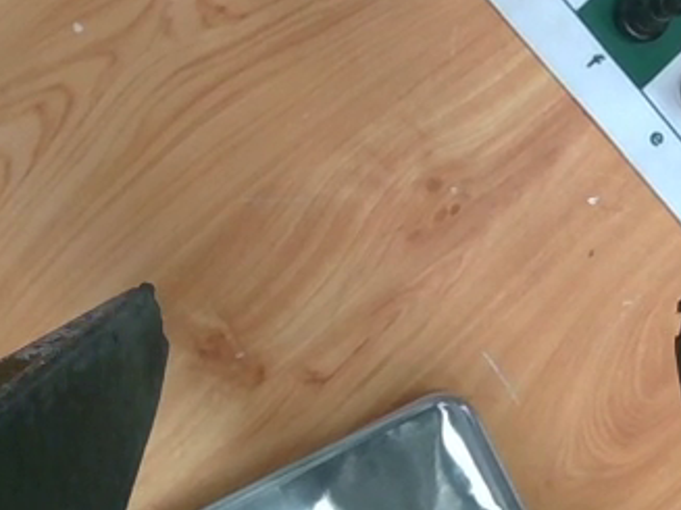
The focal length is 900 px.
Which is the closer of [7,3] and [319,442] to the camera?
[7,3]

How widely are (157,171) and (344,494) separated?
0.418ft

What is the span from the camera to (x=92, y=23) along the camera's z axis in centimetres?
29.6

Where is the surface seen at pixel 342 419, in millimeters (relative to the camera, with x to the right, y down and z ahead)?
(2, 57, 319)

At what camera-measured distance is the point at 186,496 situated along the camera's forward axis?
0.318m

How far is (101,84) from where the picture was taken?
11.75 inches

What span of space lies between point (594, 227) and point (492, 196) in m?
0.040

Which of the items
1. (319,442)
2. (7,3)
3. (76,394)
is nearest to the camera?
(76,394)

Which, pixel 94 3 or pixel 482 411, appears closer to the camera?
pixel 94 3

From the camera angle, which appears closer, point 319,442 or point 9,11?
point 9,11

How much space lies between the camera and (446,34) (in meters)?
0.305

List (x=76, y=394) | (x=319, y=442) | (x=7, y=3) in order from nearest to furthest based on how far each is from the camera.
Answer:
1. (x=76, y=394)
2. (x=7, y=3)
3. (x=319, y=442)

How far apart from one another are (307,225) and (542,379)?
102 millimetres

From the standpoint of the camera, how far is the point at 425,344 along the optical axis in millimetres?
318

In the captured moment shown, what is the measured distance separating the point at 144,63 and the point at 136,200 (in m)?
0.045

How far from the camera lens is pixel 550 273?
0.319 metres

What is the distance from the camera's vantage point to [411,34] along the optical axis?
304 millimetres

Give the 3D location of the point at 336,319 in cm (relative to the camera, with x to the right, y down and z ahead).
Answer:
(-0.1, 2.2, 31.4)

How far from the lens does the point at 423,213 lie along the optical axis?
0.312 metres

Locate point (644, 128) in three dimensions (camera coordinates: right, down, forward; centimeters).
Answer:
(11.0, -4.6, 31.4)

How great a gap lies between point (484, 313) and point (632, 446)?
7.7cm

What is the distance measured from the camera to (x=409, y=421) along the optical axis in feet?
1.039
